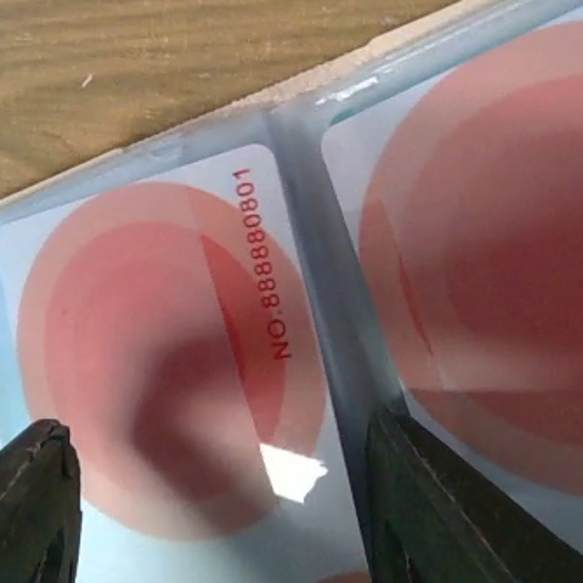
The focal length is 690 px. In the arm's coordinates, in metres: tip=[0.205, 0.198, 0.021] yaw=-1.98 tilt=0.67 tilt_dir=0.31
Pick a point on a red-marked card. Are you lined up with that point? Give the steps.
Red-marked card: pixel (561, 203)
Where the gripper would land if lowered vertically: (226, 456)
Gap right in the picture ≈ 0.043 m
Gap up in the picture ≈ 0.035 m
Picture right, in the arm's axes = (cos(yaw), sin(yaw)) = (cos(-1.98), sin(-1.98)) = (-0.398, -0.917)
Picture up, in the arm's axes = (-sin(yaw), cos(yaw)) = (0.917, -0.398)
Move = gap right · picture right + gap up · picture up = 0.043 · (-0.398, -0.917) + 0.035 · (0.917, -0.398) = (0.015, -0.053) m
Goal = tip + move = (0.205, 0.198) + (0.015, -0.053) = (0.220, 0.145) m
Length of the move = √(0.015² + (-0.053)²) = 0.055 m
Lined up (within 0.02 m)? 0.055 ≥ 0.02, so no
